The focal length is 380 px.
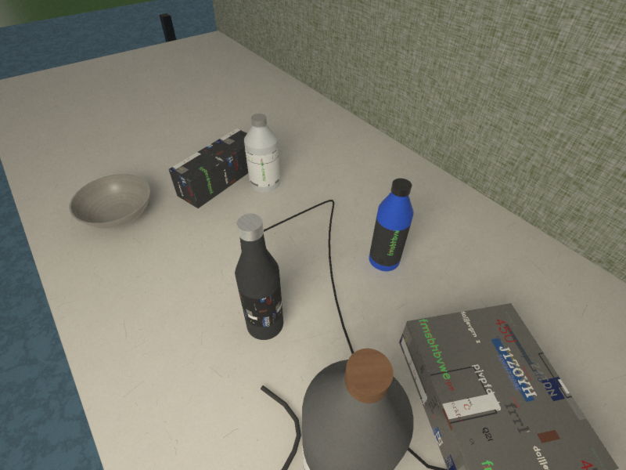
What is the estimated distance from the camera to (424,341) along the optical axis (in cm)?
52.1

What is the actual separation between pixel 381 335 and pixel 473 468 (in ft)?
0.71

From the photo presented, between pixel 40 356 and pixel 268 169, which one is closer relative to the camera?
pixel 268 169

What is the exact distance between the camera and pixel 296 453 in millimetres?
483

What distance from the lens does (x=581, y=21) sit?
0.56 m

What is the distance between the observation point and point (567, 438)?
439 mm

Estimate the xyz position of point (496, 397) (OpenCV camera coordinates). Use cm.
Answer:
(23.0, 20.3, 47.0)

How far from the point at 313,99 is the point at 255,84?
8.03 inches

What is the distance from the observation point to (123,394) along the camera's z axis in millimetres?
531

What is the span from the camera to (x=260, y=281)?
0.49 meters

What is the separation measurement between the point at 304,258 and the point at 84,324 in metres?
0.38

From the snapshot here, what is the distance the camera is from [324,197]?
2.708 ft

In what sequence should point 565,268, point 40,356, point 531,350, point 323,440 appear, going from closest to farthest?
point 323,440 < point 531,350 < point 565,268 < point 40,356

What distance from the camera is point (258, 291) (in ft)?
1.62

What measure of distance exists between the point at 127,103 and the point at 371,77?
70.7 cm

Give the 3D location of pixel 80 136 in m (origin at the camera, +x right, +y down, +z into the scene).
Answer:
(-0.606, -0.256, 0.977)

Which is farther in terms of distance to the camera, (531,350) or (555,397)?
(531,350)

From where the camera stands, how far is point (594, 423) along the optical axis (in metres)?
0.51

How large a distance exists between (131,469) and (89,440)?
2.792 feet

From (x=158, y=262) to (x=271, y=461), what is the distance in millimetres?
398

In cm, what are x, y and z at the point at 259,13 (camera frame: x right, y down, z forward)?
(-17.6, -72.6, 123.3)

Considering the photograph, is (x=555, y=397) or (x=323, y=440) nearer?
(x=323, y=440)

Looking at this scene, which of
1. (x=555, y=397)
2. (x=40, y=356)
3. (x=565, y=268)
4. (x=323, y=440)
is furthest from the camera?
(x=40, y=356)
